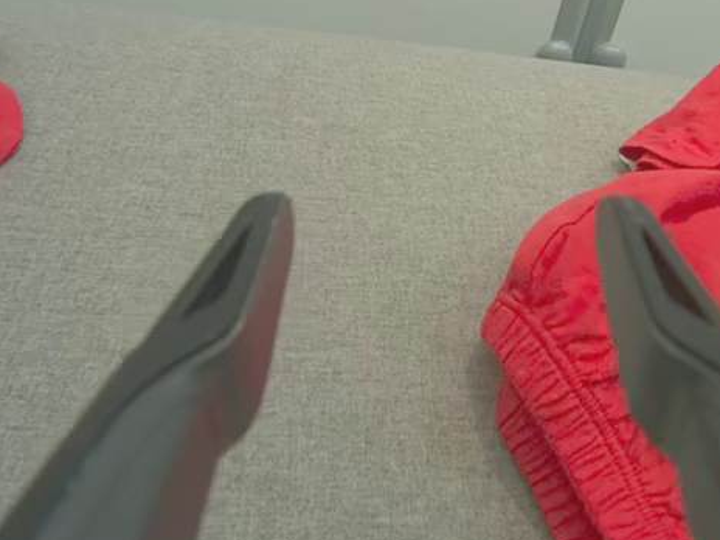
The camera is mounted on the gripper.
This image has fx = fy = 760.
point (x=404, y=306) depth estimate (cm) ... 27.4
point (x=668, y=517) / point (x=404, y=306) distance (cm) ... 11.0
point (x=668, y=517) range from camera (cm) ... 20.2
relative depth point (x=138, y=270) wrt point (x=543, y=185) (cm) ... -6.6
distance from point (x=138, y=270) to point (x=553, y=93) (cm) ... 25.6
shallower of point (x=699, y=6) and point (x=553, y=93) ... point (x=553, y=93)
